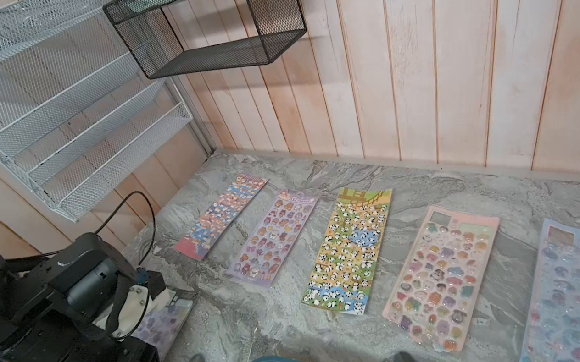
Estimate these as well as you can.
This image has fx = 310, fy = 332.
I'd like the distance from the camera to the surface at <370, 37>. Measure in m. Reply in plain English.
In this image, the depth of the surface at <370, 37> is roughly 0.518 metres.
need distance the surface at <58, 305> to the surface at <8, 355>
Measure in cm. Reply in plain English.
The 3D distance between the surface at <58, 305> and the surface at <8, 355> comes to 5.2 centimetres.
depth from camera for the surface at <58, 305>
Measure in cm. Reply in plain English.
From where the picture was taken, the surface at <58, 305> is about 29.0 centimetres away.
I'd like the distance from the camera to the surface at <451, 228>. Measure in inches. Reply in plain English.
The distance from the camera to the surface at <451, 228> is 17.4 inches.
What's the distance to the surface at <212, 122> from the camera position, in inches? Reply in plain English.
From the viewpoint of this photo, the surface at <212, 122> is 34.6 inches away.
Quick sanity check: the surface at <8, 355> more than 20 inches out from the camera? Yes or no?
no
